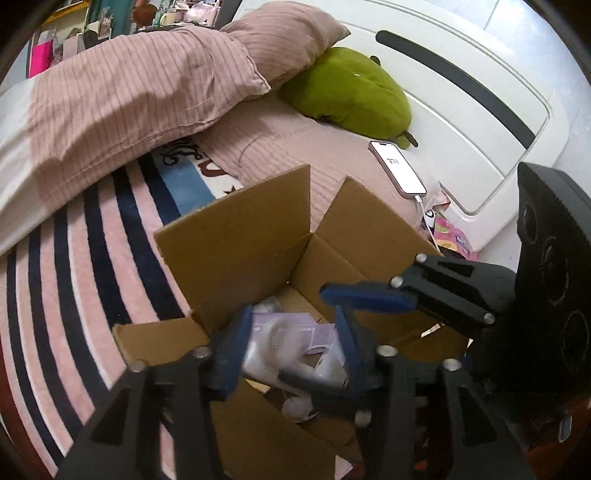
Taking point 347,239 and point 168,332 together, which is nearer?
point 168,332

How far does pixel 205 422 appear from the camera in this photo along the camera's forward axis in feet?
0.153

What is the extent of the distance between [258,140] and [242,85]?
0.368ft

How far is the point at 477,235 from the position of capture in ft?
1.516

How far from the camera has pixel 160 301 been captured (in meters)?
0.235

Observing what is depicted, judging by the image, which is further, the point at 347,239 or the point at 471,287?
the point at 347,239

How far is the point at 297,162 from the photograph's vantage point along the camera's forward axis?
354mm

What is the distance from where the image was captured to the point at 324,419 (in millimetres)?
202

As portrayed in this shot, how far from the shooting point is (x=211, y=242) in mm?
137

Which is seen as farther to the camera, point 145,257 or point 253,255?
point 145,257

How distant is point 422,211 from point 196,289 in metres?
0.421

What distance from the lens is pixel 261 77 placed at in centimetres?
28.5

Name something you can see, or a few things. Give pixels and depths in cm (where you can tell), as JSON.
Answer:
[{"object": "white headboard", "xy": [462, 92]}, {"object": "pink blanket", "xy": [74, 277]}, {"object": "phone", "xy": [397, 168], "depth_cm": 38.0}, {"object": "bed", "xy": [332, 148], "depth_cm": 39.8}, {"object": "green plush toy", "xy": [355, 96], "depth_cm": 39.6}, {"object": "open cardboard box", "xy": [236, 236], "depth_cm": 15.2}]

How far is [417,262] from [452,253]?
34.3cm

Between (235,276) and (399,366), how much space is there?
0.135 metres

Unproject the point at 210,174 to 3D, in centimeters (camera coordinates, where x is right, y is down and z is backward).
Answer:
(-15.5, -13.9, -38.3)

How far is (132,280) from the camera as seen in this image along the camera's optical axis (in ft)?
0.767

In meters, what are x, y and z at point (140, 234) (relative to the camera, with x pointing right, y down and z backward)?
(-0.224, -0.023, -0.275)
